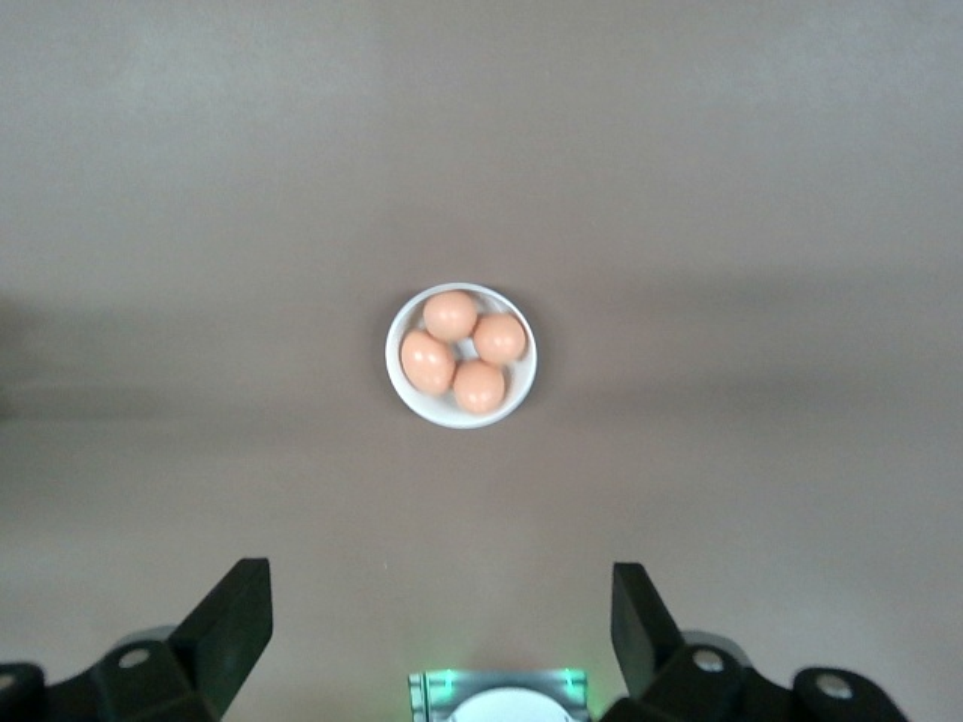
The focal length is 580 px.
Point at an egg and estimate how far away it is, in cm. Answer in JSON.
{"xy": [426, 357], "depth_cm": 46.4}
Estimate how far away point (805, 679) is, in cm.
9.9
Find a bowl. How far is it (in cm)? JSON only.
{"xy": [440, 409], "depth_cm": 48.2}
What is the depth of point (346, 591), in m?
0.600
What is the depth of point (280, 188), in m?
0.465
